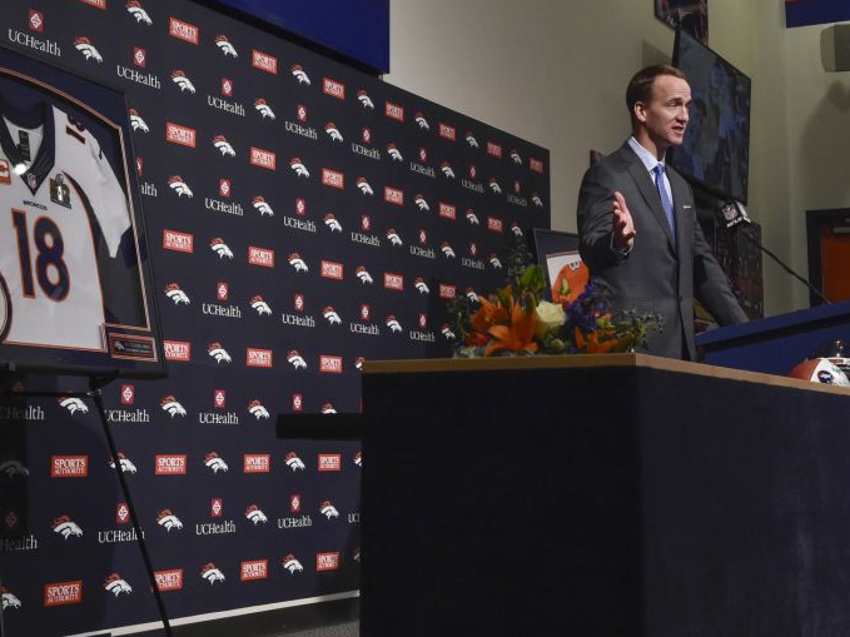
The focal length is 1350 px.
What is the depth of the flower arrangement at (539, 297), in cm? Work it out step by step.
Endpoints: (454, 330), (652, 325)
Physical span ≈ 28.9 cm
Apparent span = √((652 - 454)² + (330 - 325)²) = 198 px
Depth = focal length · physical span / apparent span = 1350 · 28.9 / 198 = 197.0 cm
